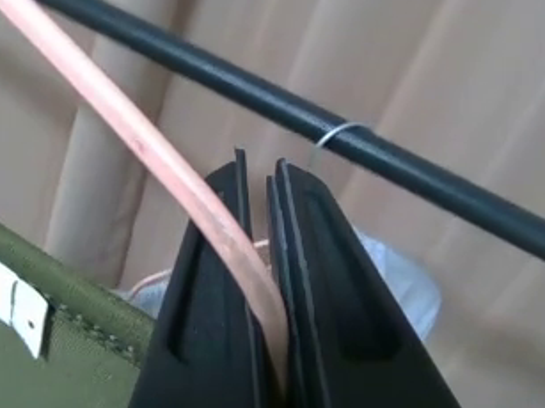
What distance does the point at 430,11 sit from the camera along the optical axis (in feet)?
1.49

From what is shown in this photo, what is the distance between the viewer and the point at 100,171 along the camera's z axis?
23.86 inches

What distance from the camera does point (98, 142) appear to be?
1.938ft

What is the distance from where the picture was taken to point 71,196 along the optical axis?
25.02 inches

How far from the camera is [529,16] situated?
1.445ft
